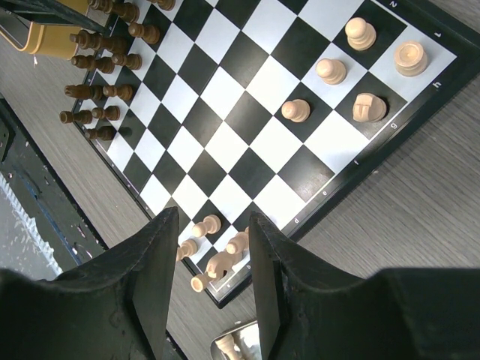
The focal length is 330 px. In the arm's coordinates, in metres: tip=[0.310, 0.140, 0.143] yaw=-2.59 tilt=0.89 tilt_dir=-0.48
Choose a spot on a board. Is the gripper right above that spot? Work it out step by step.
Board: pixel (214, 157)
Spot straight below the gripper: (295, 184)
Gap right in the image: about -0.073 m
Gap up in the image: about 0.017 m
Image right, in the arm's axes = (cos(yaw), sin(yaw)) = (cos(-2.59), sin(-2.59)) = (-0.852, -0.524)
Image up, in the arm's axes = (-sin(yaw), cos(yaw)) = (0.524, -0.852)
Move = gap right * image right + gap up * image up = -0.073 * (-0.852, -0.524) + 0.017 * (0.524, -0.852) = (0.071, 0.024) m
Target = tip + move = (0.310, 0.140) + (0.071, 0.024) = (0.381, 0.164) m
Length of the move = sqrt(0.071^2 + 0.024^2) = 0.075 m
Lined up (within 0.02 m)? 0.075 >= 0.02, so no
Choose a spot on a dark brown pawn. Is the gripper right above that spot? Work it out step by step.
Dark brown pawn: pixel (146, 31)
Spot straight below the gripper: (295, 184)
Gap right in the image: about -0.137 m
Gap up in the image: about 0.127 m
Image right, in the arm's axes = (cos(yaw), sin(yaw)) = (cos(-2.59), sin(-2.59)) = (-0.852, -0.524)
Image up, in the arm's axes = (-sin(yaw), cos(yaw)) = (0.524, -0.852)
Move = gap right * image right + gap up * image up = -0.137 * (-0.852, -0.524) + 0.127 * (0.524, -0.852) = (0.183, -0.036) m
Target = tip + move = (0.310, 0.140) + (0.183, -0.036) = (0.493, 0.104) m
Length of the move = sqrt(0.183^2 + (-0.036)^2) = 0.187 m
Lined up (within 0.02 m)? 0.187 >= 0.02, so no
